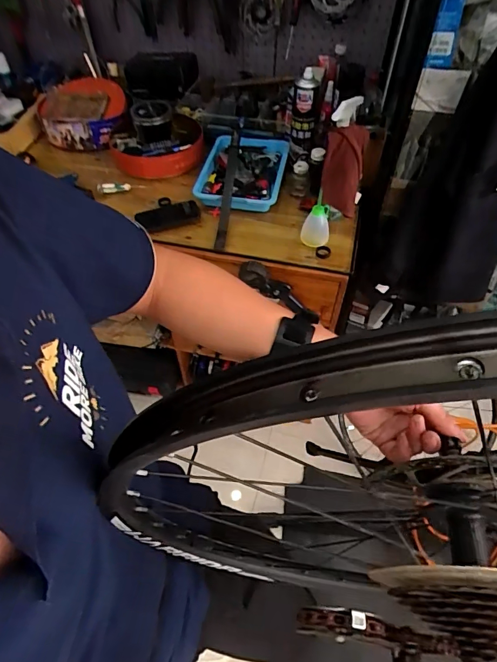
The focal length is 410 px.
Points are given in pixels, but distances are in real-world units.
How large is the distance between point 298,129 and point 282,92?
239 millimetres

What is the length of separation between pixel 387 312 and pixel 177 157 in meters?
0.944

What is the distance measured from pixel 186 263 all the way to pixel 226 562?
0.350 metres

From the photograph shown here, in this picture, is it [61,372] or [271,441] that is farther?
[271,441]

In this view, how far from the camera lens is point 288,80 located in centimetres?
133.0

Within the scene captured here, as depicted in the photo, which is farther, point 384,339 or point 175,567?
point 175,567

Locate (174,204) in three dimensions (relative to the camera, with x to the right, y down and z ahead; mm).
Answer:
(-204, -349, 1134)

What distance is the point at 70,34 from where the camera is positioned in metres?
1.388

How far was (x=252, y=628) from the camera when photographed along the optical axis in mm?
598

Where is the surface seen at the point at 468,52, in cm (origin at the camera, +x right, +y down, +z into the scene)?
(52.5, -66.6, 98.3)

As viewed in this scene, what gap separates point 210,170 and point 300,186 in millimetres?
260

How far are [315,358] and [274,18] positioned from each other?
147.7 centimetres

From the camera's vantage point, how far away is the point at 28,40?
1425 mm

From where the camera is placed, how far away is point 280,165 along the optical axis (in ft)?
4.046

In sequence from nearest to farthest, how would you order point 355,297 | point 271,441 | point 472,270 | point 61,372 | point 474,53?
point 61,372, point 271,441, point 474,53, point 472,270, point 355,297

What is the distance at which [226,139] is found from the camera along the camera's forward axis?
1.226m

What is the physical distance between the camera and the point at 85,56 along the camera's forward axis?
1377 mm

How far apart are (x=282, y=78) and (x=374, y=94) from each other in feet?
0.974

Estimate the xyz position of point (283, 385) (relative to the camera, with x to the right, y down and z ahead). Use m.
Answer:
(0.014, 0.021, 0.161)

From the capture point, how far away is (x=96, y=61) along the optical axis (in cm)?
137.4

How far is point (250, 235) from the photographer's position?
1089 mm

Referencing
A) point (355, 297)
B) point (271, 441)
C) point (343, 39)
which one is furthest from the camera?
point (355, 297)

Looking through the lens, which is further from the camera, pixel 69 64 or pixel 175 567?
pixel 69 64
